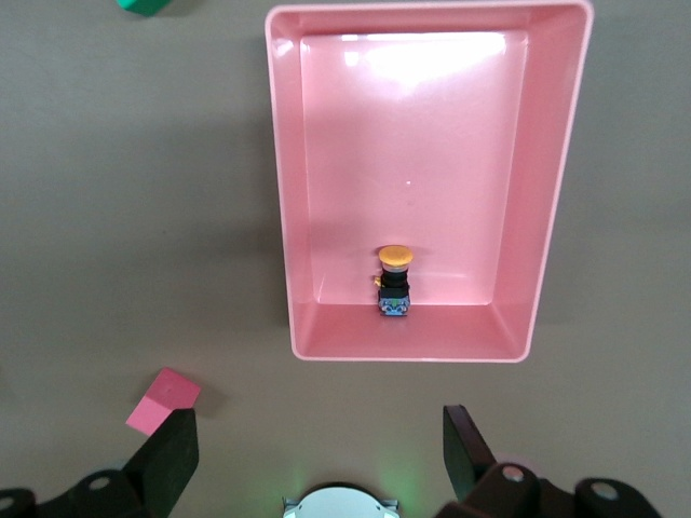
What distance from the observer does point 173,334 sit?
0.554 m

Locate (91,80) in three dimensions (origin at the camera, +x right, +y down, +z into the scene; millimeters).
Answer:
(-265, -187, 428)

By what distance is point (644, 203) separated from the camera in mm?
454

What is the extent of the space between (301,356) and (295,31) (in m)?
0.315

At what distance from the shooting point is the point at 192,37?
40.7 centimetres

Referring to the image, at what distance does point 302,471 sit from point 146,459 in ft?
1.975

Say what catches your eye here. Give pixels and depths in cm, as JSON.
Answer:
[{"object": "red cube", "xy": [163, 401], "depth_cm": 53.7}, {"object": "bin", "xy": [547, 194], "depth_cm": 36.1}]

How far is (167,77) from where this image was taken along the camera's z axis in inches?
16.67

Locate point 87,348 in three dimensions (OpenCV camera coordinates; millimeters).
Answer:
(-358, 120, 571)

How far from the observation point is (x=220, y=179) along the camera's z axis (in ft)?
1.527

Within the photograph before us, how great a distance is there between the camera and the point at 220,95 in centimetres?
42.9

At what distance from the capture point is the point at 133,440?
2.105 ft

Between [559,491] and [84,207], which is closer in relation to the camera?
[559,491]

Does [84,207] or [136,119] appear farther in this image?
[84,207]

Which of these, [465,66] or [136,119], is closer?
[465,66]

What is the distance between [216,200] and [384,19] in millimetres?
258

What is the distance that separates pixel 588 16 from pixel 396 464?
1.975 feet

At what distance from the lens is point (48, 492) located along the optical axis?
2.299 feet
